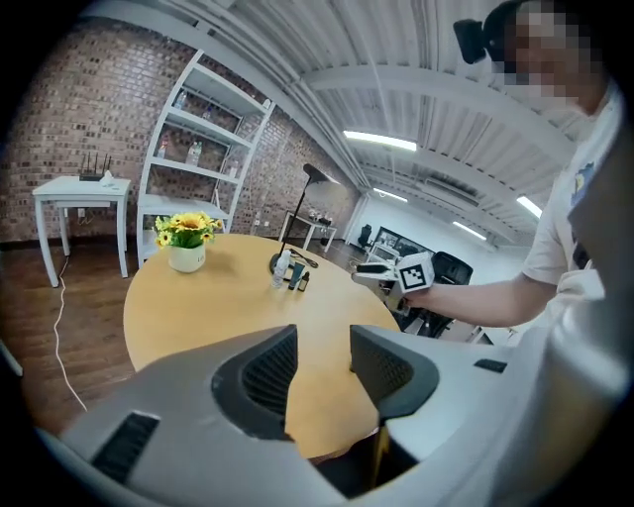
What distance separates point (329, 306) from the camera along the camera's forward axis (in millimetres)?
542

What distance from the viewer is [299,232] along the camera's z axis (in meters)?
4.058

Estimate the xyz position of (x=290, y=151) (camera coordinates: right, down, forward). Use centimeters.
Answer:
(-57.8, -191.9, 256.8)

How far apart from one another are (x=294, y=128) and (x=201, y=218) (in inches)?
116.30

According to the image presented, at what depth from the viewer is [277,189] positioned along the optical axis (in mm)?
2788

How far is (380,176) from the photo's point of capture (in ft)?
14.433

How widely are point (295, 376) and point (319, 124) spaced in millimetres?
3454

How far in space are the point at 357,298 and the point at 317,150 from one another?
11.653 ft

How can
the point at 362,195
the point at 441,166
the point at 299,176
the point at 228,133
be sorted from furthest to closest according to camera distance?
the point at 362,195, the point at 299,176, the point at 441,166, the point at 228,133

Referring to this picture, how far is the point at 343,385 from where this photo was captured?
0.263 meters

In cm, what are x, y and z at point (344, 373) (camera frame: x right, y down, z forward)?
(5.7, 29.9, 29.4)

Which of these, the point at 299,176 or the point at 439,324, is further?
the point at 299,176

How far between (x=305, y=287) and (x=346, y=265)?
3310 mm

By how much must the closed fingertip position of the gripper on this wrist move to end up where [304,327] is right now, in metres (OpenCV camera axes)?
(-0.054, 0.172, 0.290)

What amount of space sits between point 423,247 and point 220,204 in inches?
227.85

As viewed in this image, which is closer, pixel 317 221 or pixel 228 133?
pixel 228 133

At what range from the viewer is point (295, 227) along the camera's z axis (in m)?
3.826

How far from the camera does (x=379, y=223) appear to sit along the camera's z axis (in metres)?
5.270

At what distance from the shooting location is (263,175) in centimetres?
236.3

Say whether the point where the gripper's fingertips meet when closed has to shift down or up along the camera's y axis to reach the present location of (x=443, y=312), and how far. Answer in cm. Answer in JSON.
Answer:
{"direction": "down", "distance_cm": 9.7}

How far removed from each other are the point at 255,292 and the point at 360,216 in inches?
220.98

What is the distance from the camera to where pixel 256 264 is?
0.607 m

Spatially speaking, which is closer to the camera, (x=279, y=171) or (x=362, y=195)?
(x=279, y=171)

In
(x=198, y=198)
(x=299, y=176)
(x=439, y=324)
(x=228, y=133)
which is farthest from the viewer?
(x=299, y=176)

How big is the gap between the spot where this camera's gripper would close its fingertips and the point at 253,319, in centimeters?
33.0

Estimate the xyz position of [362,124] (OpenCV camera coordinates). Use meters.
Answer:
(0.871, -2.627, 2.521)

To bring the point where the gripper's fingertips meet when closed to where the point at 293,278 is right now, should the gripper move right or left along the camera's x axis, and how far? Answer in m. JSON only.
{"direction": "left", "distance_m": 0.105}
